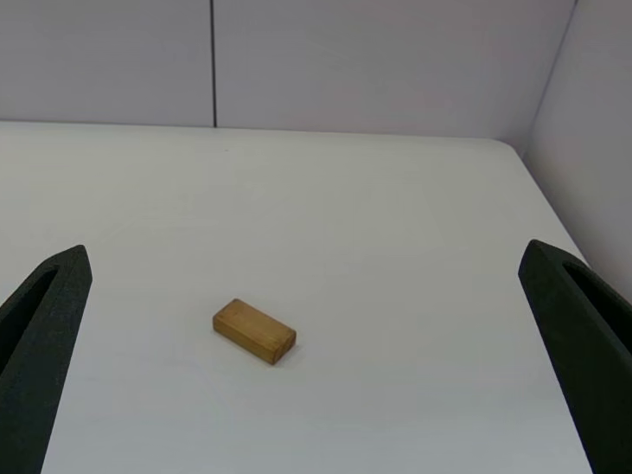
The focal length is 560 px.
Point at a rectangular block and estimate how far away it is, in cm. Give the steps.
Location: (245, 325)
Edges: (219, 311), (288, 350)
Apparent span = sqrt((288 - 219)^2 + (350 - 311)^2) = 79 px
Actual span: about 6.4 cm
Depth = focal length * actual span / apparent span = 560 * 6.4 / 79 = 45.4 cm
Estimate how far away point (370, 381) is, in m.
0.407
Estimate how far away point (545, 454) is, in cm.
36.1
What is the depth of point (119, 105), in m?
0.695
